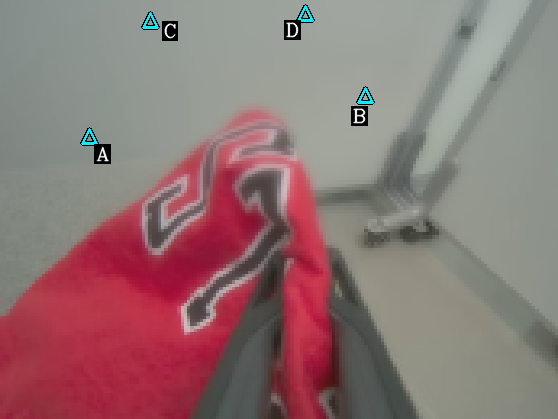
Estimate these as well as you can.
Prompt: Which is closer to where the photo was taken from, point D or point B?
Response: point D

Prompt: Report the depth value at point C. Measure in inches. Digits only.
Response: 18.7

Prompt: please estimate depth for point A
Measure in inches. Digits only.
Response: 21.5

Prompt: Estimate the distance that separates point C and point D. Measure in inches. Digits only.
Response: 9.3

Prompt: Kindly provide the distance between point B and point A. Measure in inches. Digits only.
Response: 20.5

